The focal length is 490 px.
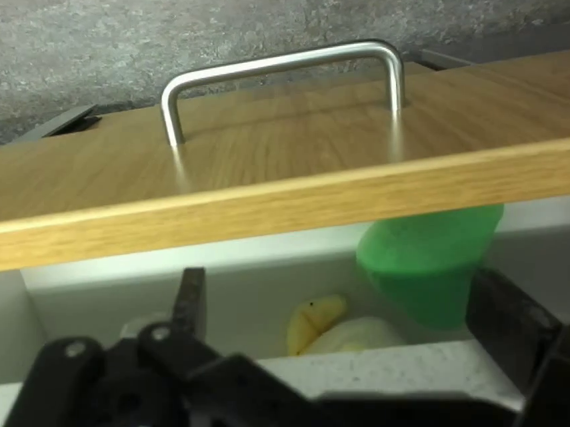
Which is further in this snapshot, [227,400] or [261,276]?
[261,276]

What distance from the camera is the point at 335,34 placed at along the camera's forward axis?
0.935m

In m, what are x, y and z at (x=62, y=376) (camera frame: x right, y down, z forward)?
(-0.045, 0.033, 0.095)

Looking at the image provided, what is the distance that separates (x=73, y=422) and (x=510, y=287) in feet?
0.392

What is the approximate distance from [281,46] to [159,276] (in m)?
0.728

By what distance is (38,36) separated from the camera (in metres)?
0.917

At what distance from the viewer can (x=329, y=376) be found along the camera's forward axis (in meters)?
0.156

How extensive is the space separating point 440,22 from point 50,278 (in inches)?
33.78

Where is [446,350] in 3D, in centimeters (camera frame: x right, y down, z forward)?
(5.2, 4.4, 16.3)

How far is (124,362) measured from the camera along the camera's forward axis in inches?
4.32

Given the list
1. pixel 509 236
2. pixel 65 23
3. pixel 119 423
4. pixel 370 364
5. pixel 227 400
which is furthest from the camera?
pixel 65 23

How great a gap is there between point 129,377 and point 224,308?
8.21 inches

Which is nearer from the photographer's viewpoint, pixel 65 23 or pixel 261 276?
pixel 261 276

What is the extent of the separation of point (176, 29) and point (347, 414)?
941mm

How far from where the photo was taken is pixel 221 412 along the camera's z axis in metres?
0.086

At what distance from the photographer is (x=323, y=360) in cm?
16.3

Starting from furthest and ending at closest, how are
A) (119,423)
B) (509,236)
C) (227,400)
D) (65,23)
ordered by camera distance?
(65,23), (509,236), (119,423), (227,400)

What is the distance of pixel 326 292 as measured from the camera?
1.026 feet

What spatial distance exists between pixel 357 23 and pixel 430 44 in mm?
143

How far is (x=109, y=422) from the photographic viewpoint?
10.9 cm

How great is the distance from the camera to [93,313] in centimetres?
31.8

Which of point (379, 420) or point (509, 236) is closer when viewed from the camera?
point (379, 420)

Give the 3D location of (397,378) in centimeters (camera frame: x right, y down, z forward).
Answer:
(3.4, 5.1, 15.3)
